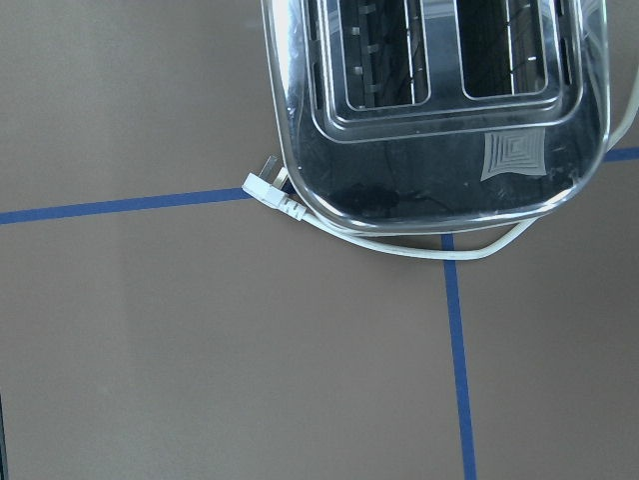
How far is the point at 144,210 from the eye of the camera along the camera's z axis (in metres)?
0.401

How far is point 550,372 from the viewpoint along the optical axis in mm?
389

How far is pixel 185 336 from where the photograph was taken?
400 millimetres

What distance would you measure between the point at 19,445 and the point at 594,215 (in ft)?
1.755

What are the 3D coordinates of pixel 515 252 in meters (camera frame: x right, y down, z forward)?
(0.165, 0.009, 0.390)

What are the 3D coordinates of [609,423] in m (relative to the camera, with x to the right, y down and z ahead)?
(0.244, 0.153, 0.388)

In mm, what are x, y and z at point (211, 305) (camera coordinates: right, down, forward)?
(-93, 55, 399)

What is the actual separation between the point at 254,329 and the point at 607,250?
30.5 cm

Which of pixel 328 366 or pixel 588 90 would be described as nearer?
pixel 588 90

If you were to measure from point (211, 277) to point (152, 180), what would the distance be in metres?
0.098

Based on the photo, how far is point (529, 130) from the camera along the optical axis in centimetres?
21.0

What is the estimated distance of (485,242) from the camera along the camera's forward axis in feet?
1.278

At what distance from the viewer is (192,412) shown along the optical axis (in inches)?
15.77

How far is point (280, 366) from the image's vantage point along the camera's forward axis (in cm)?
39.7

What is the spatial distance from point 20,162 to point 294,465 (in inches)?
13.99

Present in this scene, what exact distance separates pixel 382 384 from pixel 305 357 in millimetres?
70

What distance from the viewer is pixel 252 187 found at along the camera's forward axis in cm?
37.6

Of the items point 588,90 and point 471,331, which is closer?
point 588,90

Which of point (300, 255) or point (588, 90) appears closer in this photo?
point (588, 90)

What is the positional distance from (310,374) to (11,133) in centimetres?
33.5

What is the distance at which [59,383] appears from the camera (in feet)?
1.328
